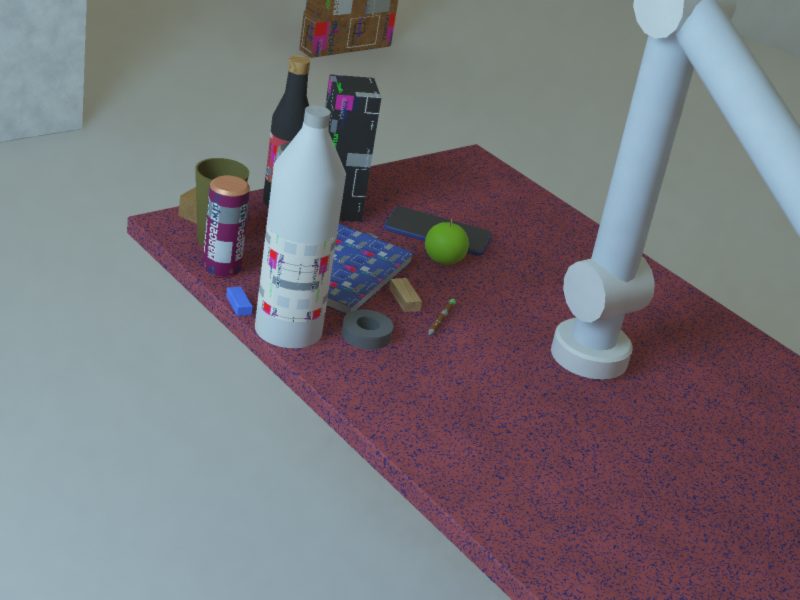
**How far are the block at [239, 301] and the pen at [441, 317] from each other in feet?**
around 0.9 feet

**I need to know: is point [260, 175] nearer the camera than the bottle at [300, 236] is? Write 1 for yes and 0 for no.**
0

**Based on this photo, what's the distance between point [296, 338] and the bottle at [300, 236] in feet?**
around 0.5 feet

**What distance separates point [641, 290] from the camera in feet?**
around 5.7 feet

**What's the camera's distance to the box at [353, 135] in feet?**
around 6.4 feet

**Depth reading at the block at [239, 301] in feet?**
around 5.8 feet

**Of the pen at [441, 317] and point [23, 305], is the latter farther from the camera? Write 1 for yes and 0 for no.**
1

**Compute the norm of the vector from the box at [353, 135] to point [725, 167]. (Unit: feet)**
around 7.8 feet

